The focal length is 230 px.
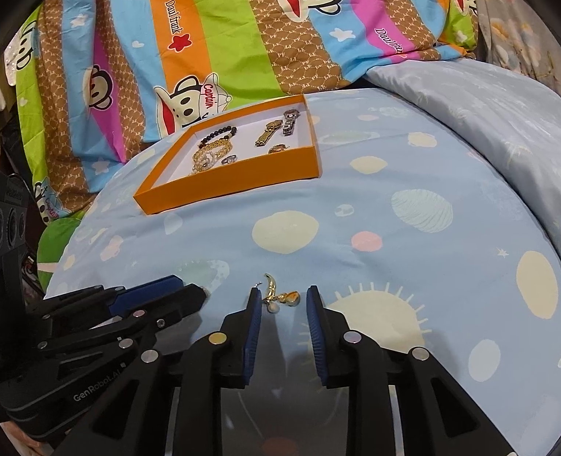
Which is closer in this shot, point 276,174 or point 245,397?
point 245,397

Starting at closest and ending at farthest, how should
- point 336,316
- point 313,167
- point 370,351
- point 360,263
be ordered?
point 370,351 → point 336,316 → point 360,263 → point 313,167

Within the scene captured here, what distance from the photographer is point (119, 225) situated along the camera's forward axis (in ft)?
0.841

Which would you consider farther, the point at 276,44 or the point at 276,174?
the point at 276,44

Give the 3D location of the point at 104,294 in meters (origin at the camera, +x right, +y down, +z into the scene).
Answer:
(-0.116, 0.042, 0.112)

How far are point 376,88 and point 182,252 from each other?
0.484 m

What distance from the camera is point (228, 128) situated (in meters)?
0.358

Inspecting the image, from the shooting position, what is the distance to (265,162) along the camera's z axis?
0.192 metres

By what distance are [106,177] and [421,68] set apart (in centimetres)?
91.3

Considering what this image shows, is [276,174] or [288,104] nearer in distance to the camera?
[276,174]

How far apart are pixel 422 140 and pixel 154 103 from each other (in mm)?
638

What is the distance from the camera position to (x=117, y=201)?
32.0 centimetres

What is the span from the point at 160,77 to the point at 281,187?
55.3cm

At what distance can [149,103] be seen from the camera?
19.58 inches

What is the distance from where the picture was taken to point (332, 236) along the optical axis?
0.490 feet

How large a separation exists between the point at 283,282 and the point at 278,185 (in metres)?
0.100

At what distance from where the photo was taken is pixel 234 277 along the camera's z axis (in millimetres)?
148

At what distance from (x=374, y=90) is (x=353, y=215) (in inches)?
14.53

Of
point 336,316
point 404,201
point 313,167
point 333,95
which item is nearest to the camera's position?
point 336,316

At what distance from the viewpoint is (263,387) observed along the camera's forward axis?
0.097m

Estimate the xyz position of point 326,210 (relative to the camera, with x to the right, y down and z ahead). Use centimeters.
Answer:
(3.5, -1.3, 16.7)

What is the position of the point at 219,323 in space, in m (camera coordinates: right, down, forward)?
(-0.038, 0.058, 0.128)

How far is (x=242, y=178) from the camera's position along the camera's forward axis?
0.205 meters
